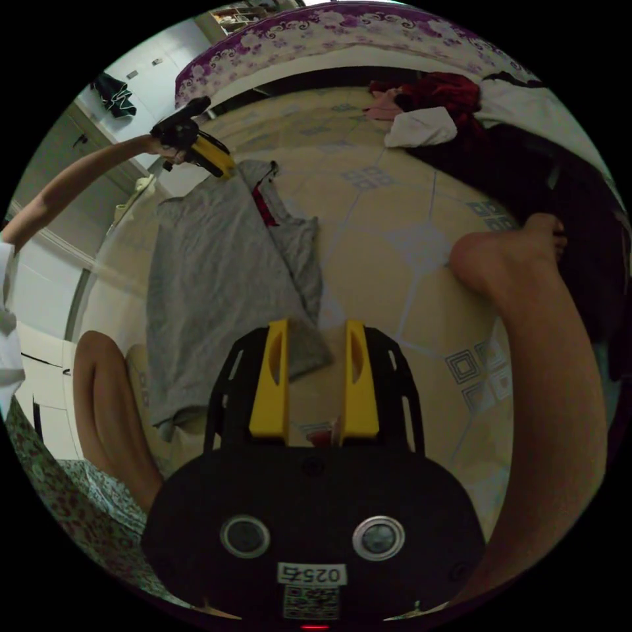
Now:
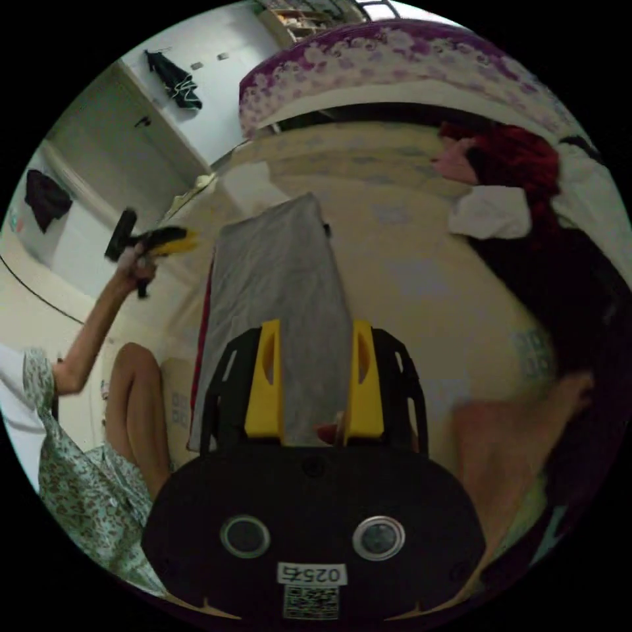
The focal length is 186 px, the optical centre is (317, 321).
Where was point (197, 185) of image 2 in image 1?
[137, 189]
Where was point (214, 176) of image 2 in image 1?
[153, 177]
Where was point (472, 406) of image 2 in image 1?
[460, 248]
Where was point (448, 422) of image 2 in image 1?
[444, 283]
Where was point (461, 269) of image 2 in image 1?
[404, 170]
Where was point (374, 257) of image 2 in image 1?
[321, 175]
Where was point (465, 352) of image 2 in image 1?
[431, 222]
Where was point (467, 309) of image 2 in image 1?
[420, 194]
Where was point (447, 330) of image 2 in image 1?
[407, 209]
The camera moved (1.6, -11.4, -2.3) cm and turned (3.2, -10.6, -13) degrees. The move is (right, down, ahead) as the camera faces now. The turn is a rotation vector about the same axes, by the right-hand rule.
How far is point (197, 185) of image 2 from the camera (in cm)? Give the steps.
In image 1: (137, 189)
Lens distortion: too large to triangulate
Depth by eye ~ 105.4 cm
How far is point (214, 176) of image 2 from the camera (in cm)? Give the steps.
In image 1: (153, 177)
Lens distortion: too large to triangulate
Depth by eye ~ 112.3 cm
